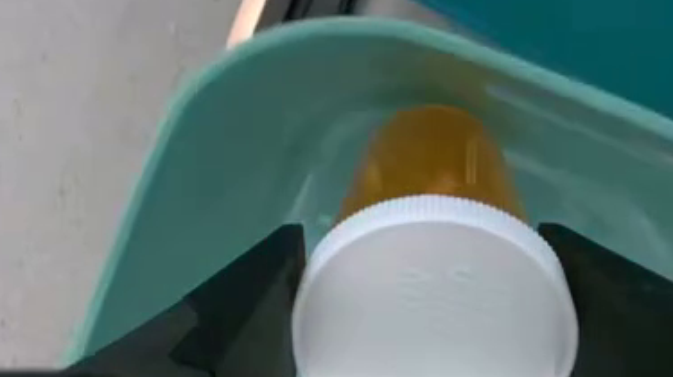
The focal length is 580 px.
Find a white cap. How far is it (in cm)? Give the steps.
Position in the image: (437, 333)
Edges: (293, 324), (575, 324)
Apparent size = 575 - 293 = 282 px
Physical size ≈ 4.1 cm
Depth = focal length · physical size / apparent size = 580 · 4.1 / 282 = 8.4 cm
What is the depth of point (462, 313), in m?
0.084
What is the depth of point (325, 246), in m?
0.086
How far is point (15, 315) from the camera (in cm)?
112.2
